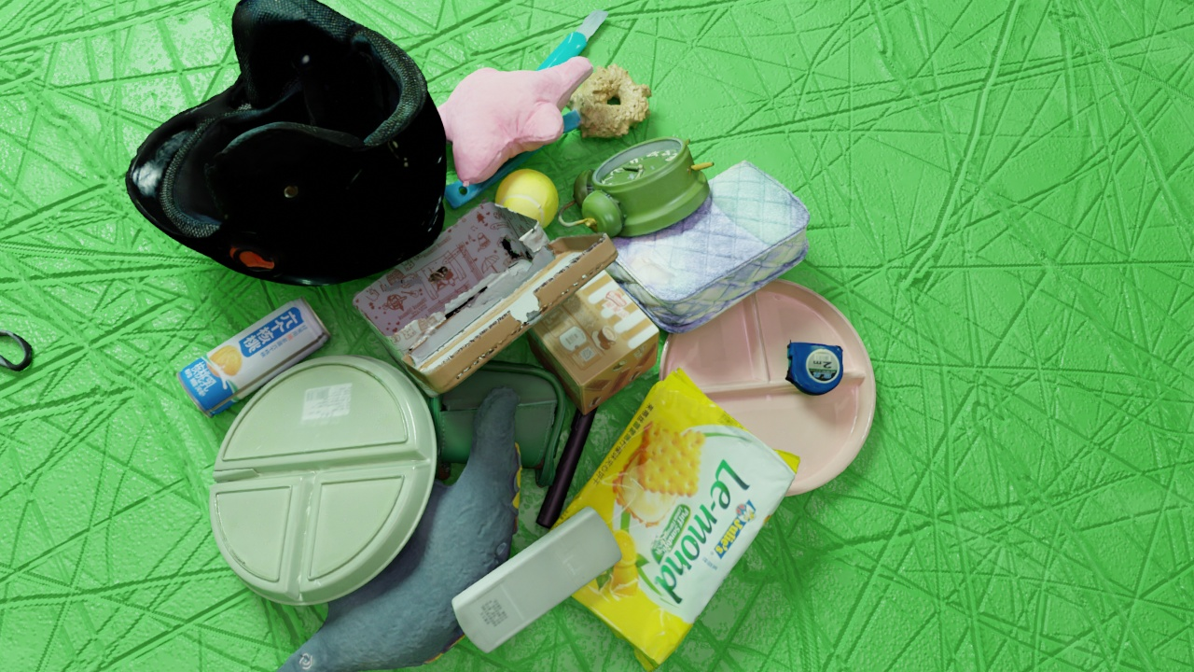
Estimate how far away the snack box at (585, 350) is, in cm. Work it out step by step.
Edge pixels: (552, 373), (638, 305)
Real size ≈ 10.7 cm
Size in the image = √((638 - 552)² + (373 - 305)²) = 110 px
Focal length ≈ 860 px
Distance from the camera = focal length · real size / size in the image = 860 · 10.7 / 110 = 83.7 cm
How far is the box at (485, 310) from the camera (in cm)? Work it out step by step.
Edge pixels: (416, 381), (604, 235)
Real size ≈ 20.8 cm
Size in the image = √((604 - 416)² + (381 - 235)²) = 238 px
Distance from the camera = focal length · real size / size in the image = 860 · 20.8 / 238 = 75.2 cm
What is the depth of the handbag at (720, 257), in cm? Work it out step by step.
Edge pixels: (636, 302), (800, 199)
Real size ≈ 19.8 cm
Size in the image = √((800 - 636)² + (302 - 199)²) = 194 px
Distance from the camera = focal length · real size / size in the image = 860 · 19.8 / 194 = 87.8 cm
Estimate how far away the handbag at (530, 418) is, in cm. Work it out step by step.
Edge pixels: (430, 408), (568, 408)
Real size ≈ 13.3 cm
Size in the image = 568 - 430 = 138 px
Distance from the camera = focal length · real size / size in the image = 860 · 13.3 / 138 = 82.9 cm
